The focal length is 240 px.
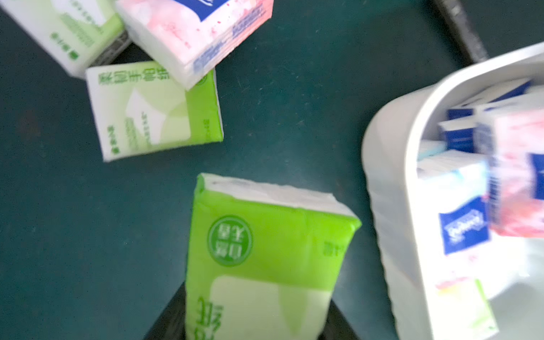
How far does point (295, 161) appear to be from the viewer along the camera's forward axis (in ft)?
0.622

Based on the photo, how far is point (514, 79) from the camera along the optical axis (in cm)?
17.9

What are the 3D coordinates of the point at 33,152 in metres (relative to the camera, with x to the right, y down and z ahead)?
(-0.159, -0.011, 0.147)

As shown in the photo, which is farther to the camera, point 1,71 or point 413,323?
point 413,323

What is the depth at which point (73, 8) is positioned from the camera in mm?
118

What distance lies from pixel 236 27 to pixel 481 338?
27.0 cm

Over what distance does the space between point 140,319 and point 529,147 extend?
265 millimetres

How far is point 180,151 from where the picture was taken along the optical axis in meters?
0.168

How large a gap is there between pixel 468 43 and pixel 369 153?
121mm

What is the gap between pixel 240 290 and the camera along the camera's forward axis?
0.212 feet

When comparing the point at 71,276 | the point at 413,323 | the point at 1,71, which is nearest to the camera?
the point at 1,71

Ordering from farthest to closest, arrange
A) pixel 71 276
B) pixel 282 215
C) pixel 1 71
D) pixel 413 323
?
pixel 413 323 > pixel 71 276 > pixel 1 71 > pixel 282 215

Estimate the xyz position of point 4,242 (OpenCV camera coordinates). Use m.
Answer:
(-0.182, 0.047, 0.150)

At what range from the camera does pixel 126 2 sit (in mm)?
111

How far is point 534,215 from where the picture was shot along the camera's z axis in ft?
0.474

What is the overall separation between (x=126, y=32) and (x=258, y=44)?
85 millimetres

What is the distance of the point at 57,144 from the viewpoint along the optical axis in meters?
0.149

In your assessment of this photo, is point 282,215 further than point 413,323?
No

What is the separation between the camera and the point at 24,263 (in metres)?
0.155

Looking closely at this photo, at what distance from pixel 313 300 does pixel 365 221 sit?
15.7 cm

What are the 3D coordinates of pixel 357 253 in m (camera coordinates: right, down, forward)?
(0.071, 0.066, 0.214)

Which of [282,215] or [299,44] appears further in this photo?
[299,44]

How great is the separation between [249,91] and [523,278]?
0.308 m
